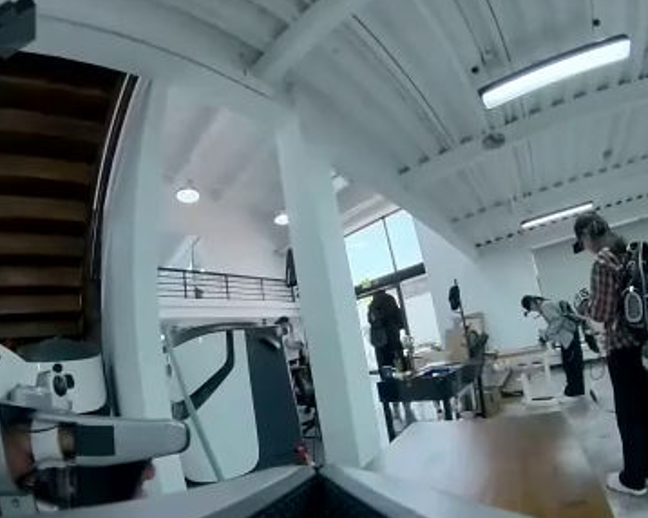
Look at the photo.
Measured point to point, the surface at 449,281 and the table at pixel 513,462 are 232.0 in apart.
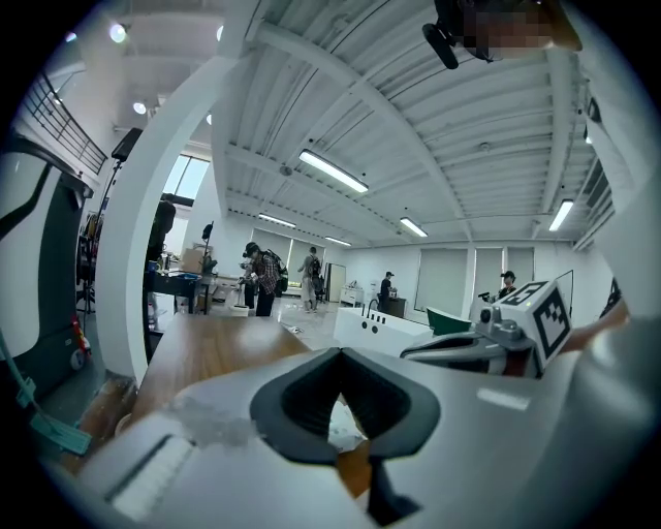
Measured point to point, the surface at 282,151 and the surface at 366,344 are 127.3 in apart.
